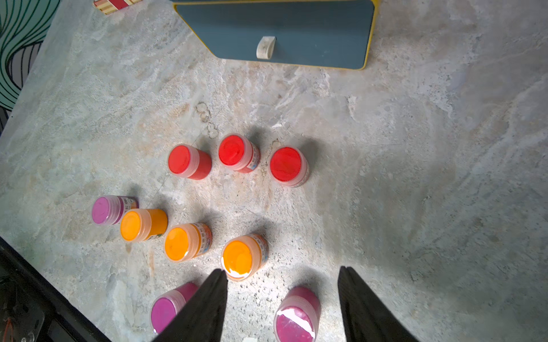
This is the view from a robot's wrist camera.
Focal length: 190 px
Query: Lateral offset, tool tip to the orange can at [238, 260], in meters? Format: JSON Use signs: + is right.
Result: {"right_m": -0.034}
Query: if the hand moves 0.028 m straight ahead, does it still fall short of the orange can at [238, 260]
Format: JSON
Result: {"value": true}
